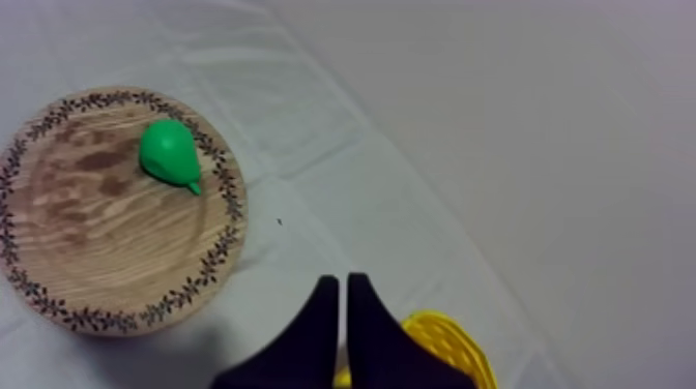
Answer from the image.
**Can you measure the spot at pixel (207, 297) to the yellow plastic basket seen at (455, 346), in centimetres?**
Approx. 26.8 centimetres.

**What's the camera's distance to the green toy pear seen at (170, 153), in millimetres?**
Approx. 390 millimetres.

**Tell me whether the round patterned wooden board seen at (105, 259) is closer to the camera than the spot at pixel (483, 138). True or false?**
True.

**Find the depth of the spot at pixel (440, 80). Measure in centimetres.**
Approx. 56.6 centimetres.

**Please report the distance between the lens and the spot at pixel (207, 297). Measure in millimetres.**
Approx. 377 millimetres.

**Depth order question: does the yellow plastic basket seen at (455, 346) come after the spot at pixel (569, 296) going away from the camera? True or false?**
False.

